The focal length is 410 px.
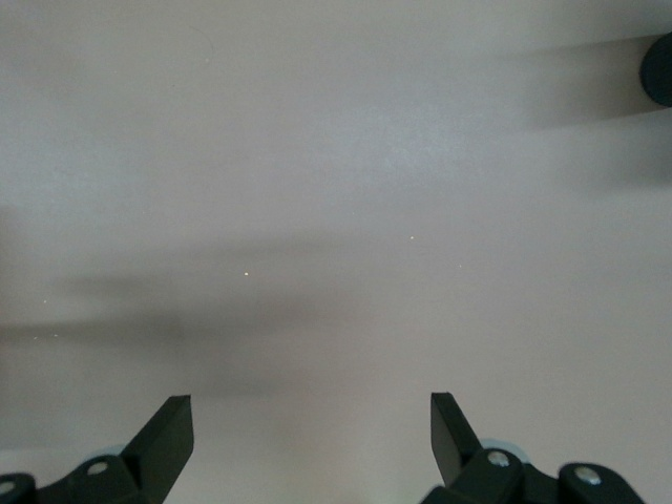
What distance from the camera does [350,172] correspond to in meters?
0.569

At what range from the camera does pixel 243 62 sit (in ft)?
1.795

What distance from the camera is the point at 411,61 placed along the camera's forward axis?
542mm

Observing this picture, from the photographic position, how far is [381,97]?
0.551 metres

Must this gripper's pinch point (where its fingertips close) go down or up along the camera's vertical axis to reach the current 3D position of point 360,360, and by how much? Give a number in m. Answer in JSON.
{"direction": "down", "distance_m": 0.103}

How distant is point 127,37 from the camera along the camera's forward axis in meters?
0.544

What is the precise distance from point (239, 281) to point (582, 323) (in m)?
0.512

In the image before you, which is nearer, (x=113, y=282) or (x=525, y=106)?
(x=525, y=106)

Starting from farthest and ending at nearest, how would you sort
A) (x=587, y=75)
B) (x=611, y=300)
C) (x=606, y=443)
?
(x=606, y=443), (x=611, y=300), (x=587, y=75)

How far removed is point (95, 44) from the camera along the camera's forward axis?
0.547 meters

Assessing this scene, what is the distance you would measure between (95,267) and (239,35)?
39.4 cm

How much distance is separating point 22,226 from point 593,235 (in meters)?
0.831

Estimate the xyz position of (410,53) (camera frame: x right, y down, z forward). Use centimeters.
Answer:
(9.5, -26.8, 54.0)

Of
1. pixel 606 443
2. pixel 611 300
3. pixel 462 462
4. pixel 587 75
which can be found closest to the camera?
pixel 462 462

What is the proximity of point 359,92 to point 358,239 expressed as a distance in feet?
0.662

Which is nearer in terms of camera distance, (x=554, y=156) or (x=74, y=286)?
(x=554, y=156)

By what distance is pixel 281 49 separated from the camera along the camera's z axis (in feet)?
1.782

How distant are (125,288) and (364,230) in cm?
36.8

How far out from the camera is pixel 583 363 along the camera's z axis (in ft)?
2.001

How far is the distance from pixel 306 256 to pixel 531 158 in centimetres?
34.5

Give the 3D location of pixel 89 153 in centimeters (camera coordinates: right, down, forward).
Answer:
(-35.4, -14.2, 57.2)

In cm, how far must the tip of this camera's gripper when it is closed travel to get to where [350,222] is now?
43.1

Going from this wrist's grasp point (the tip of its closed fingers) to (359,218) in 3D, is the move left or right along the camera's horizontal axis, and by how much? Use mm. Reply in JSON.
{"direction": "right", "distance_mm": 41}

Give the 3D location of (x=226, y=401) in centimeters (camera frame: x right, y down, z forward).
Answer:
(-17.6, 23.2, 63.4)

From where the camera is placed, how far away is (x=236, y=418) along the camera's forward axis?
63.8 cm

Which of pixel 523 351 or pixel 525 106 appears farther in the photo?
pixel 523 351

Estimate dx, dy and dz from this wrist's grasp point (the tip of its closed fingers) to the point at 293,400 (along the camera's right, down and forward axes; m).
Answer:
(-0.059, 0.169, 0.467)
